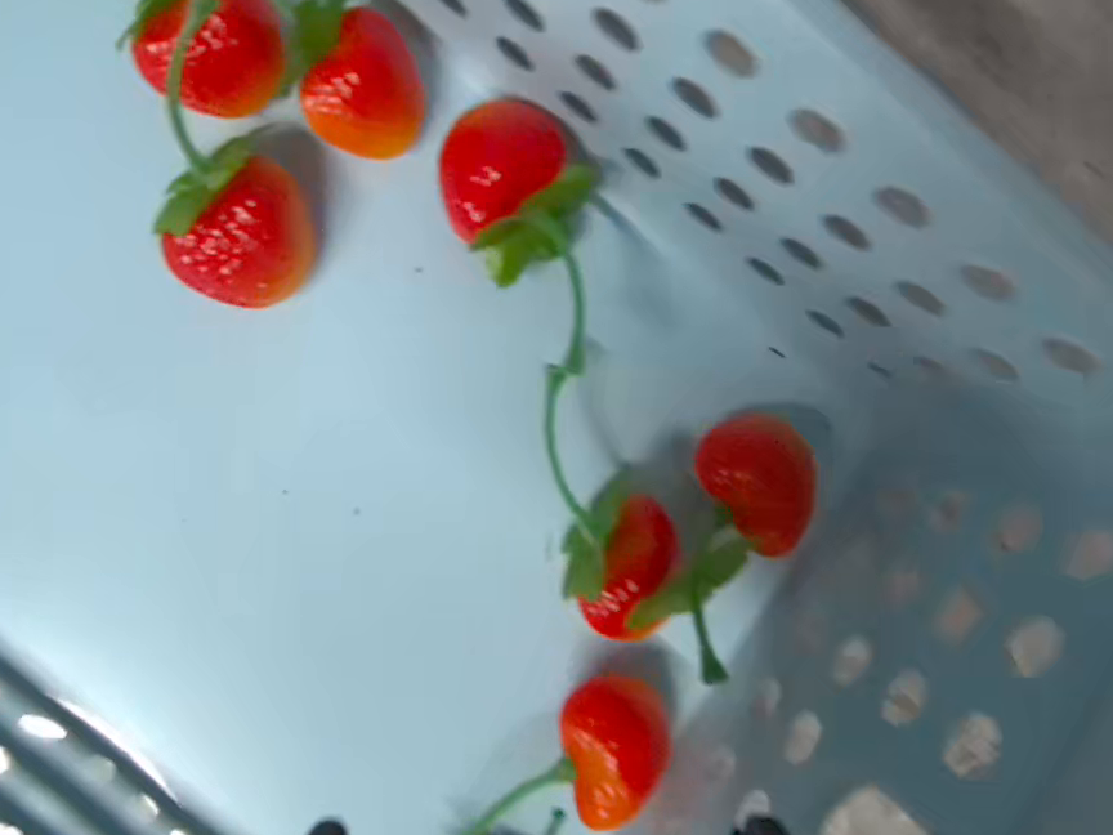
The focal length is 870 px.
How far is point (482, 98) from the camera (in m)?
0.176
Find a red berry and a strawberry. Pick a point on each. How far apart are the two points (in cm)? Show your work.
Red berry: pixel (361, 94), depth ~ 16.3 cm
Strawberry: pixel (756, 470), depth ~ 17.1 cm
Difference in the image plane ~ 10.1 cm
Depth difference = 17.1 - 16.3 = 0.8 cm
Straight-line distance = sqrt(difference in the image plane**2 + depth difference**2) = sqrt(10.1**2 + 0.8**2) = 10.1 cm
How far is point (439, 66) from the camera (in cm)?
17.6
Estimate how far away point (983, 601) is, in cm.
13.1
